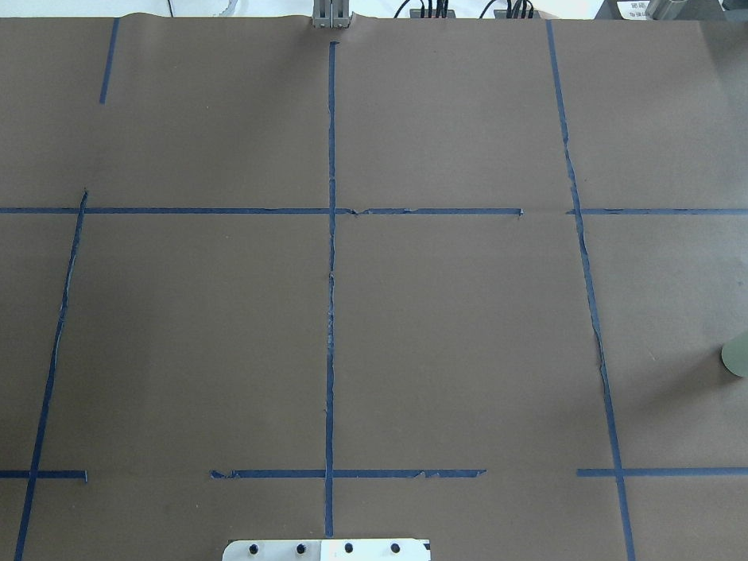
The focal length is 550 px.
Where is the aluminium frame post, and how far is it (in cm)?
(330, 9), 99.2 cm
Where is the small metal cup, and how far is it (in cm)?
(663, 6), 107.7 cm
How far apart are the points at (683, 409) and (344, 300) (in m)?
0.513
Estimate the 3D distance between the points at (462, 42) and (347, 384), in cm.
66.6
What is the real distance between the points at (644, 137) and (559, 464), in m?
0.576
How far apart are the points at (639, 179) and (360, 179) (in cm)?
46.8
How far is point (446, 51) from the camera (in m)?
1.015
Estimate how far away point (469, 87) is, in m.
0.986
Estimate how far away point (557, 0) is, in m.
1.172
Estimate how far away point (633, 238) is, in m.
0.886
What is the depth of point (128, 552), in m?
0.716
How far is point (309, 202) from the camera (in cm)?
90.1
